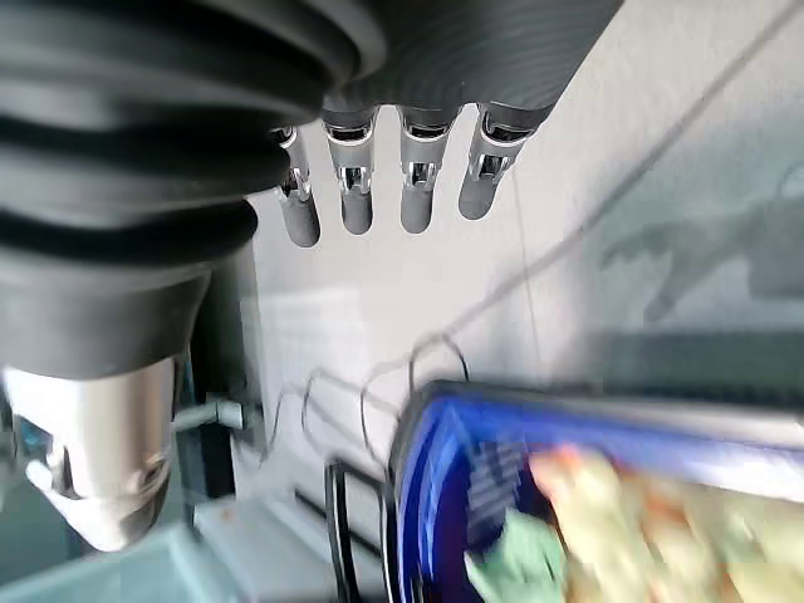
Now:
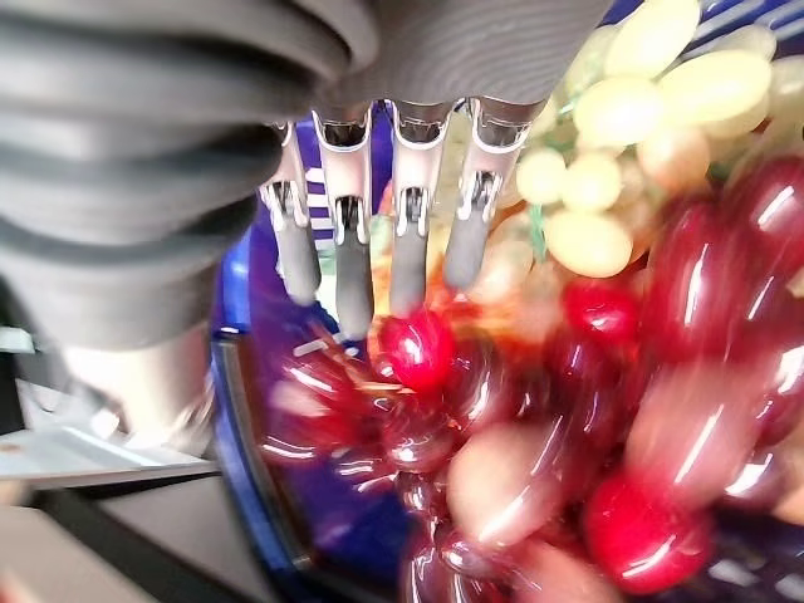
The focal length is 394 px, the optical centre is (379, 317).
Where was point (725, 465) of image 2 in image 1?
out of view
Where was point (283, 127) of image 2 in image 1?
on the gripper
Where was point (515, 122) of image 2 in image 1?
on the gripper
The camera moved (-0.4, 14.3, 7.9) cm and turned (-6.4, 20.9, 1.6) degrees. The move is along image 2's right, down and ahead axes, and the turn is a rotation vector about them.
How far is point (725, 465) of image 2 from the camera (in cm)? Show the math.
Same point in image 1: out of view, so can't triangulate
Estimated depth: about 9.9 cm
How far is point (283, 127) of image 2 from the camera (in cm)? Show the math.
Same point in image 1: it moves with the camera, so can't triangulate
Estimated depth: about 6.2 cm
